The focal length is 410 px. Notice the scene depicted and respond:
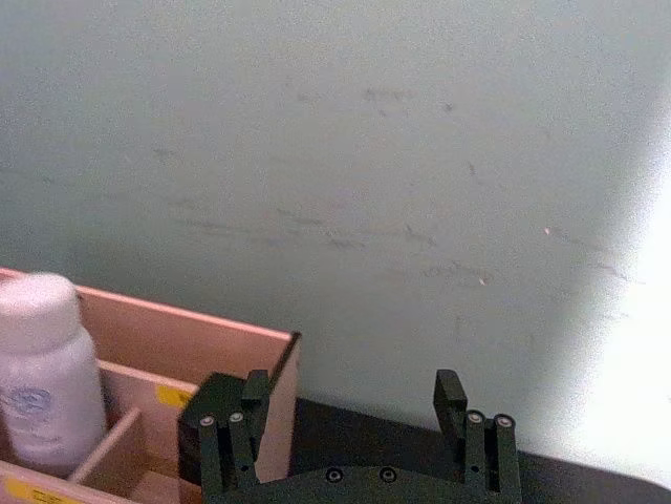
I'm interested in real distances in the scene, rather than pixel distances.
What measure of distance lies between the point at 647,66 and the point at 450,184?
14.0 centimetres

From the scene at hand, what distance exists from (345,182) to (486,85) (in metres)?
0.122

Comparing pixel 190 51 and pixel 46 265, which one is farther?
pixel 46 265

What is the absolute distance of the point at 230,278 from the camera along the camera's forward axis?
385mm

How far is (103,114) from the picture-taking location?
13.55 inches

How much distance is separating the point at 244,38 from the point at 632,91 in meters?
0.268

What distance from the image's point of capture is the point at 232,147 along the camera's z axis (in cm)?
33.4

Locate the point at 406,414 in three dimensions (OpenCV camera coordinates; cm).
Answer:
(7.3, 16.1, 41.0)

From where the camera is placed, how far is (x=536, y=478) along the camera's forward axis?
0.352 m

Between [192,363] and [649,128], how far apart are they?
35.7 centimetres

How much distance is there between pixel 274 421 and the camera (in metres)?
0.236

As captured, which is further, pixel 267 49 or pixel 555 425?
pixel 555 425

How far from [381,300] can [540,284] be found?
0.130 meters

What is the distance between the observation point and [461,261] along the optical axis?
1.106 feet

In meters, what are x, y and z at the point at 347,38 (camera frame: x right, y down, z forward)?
(0.011, -0.149, 0.287)

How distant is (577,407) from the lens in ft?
1.213

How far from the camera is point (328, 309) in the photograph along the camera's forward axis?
37.8 cm

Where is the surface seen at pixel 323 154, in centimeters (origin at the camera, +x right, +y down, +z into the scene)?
(-0.7, -7.6, 32.3)

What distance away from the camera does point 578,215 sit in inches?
12.03

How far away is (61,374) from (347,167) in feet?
0.747
